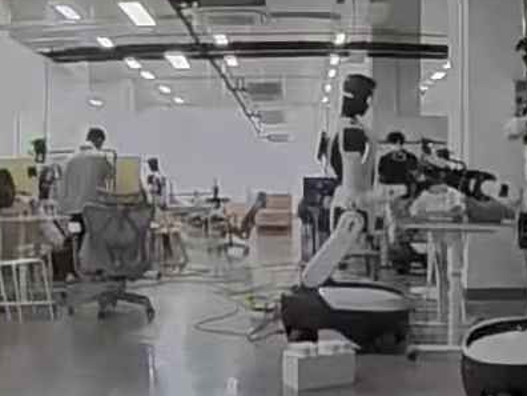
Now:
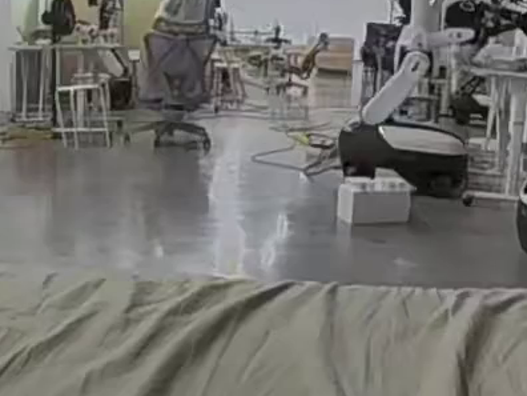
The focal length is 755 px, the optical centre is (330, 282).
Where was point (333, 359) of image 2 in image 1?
out of view
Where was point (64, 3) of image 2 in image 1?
[4, 175]
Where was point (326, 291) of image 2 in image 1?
out of view
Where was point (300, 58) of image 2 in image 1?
[239, 217]
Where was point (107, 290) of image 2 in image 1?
out of view
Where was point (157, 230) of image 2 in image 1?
out of view
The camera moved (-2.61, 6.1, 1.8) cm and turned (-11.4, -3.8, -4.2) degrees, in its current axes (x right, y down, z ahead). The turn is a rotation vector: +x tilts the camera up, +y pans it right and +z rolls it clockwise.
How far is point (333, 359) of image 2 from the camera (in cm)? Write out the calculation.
Match in image 1: out of view, so can't triangulate
Depth by eye ≈ 79.1 cm
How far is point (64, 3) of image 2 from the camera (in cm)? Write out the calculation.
Match in image 1: (4, 175)
Lens distortion: too large to triangulate
Depth by eye ≈ 576.9 cm
